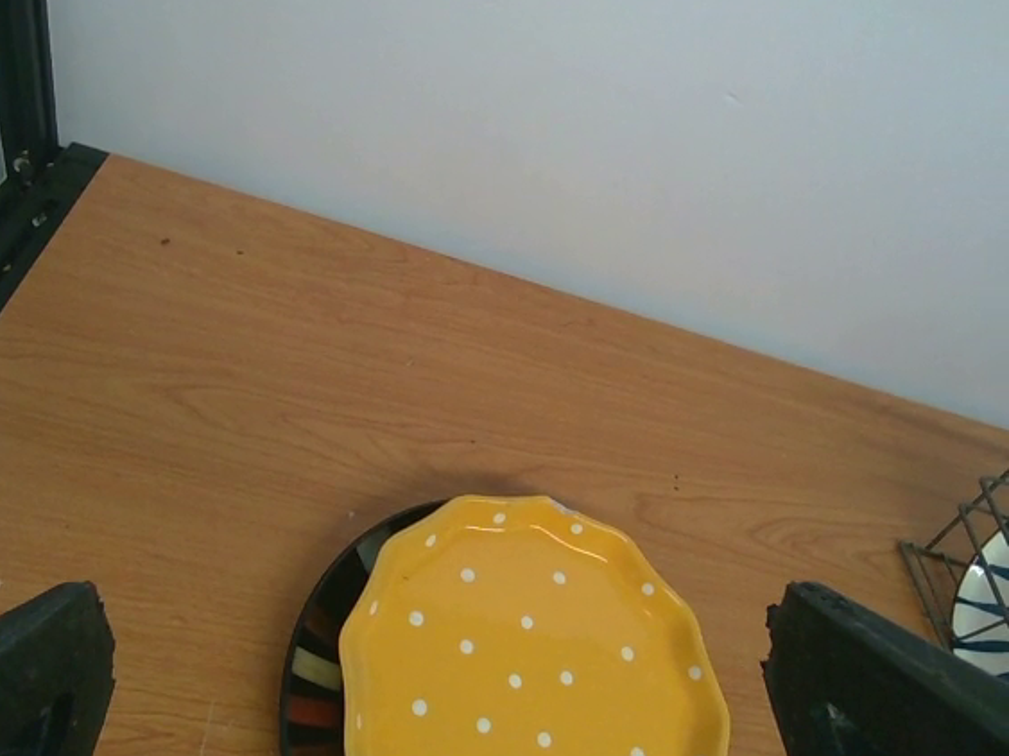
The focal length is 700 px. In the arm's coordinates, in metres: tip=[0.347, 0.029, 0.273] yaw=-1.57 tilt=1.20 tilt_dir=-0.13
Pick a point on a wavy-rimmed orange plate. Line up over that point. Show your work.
Wavy-rimmed orange plate: at (520, 658)
Spot straight below the gripper: below the picture
Error right in the picture ≈ 0.124 m
Error up in the picture ≈ 0.094 m
Picture right, in the arm's axes = (cos(yaw), sin(yaw)) = (cos(-1.57), sin(-1.57)) = (0.001, -1.000)
Picture up, in the arm's axes = (-sin(yaw), cos(yaw)) = (1.000, 0.001)
Move = error right × picture right + error up × picture up = 0.124 × (0.001, -1.000) + 0.094 × (1.000, 0.001) = (0.094, -0.124) m
Goal = tip + move = (0.347, 0.029) + (0.094, -0.124) = (0.441, -0.095) m
Distance to move = √(0.094² + (-0.124)²) = 0.156 m
Lined up before moving (within 0.02 m)? 0.156 ≥ 0.02, so no
